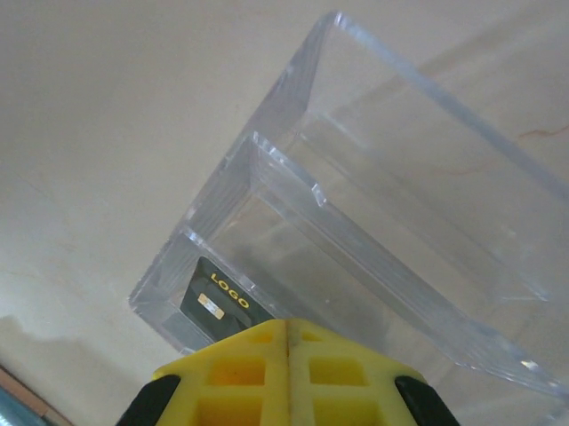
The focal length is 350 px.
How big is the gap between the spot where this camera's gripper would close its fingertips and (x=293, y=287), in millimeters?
52

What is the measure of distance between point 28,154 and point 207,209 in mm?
93

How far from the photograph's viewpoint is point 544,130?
0.425 feet

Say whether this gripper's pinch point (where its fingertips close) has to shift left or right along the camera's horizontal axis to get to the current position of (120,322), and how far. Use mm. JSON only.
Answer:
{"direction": "left", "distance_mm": 75}

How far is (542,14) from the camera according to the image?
12.8 centimetres

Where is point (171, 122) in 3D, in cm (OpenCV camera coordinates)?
(-4.8, -3.9, 15.1)

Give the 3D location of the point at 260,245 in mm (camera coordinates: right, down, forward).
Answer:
(-10, 14, 147)

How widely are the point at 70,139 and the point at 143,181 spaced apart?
0.134 ft

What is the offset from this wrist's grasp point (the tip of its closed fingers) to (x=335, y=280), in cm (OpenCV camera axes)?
(2.0, -0.6, 4.9)

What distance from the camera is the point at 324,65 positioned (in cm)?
14.0

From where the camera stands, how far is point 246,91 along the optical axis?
5.74 inches

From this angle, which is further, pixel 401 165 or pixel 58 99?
pixel 58 99

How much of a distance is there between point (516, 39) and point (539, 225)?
71 mm

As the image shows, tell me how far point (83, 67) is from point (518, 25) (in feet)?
0.59

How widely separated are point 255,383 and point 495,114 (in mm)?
128

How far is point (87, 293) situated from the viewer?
16.0cm

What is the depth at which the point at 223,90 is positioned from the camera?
0.15m

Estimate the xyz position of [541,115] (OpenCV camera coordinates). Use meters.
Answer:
(0.097, -0.036, 0.129)

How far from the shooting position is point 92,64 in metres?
0.16

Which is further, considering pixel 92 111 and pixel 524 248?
pixel 92 111

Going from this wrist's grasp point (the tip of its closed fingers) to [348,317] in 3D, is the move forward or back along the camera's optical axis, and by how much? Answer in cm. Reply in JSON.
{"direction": "forward", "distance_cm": 4.9}

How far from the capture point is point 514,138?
131mm

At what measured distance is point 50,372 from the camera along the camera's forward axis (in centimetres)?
16.5

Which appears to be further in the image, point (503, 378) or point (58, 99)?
point (58, 99)

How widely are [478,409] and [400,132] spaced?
0.374 feet
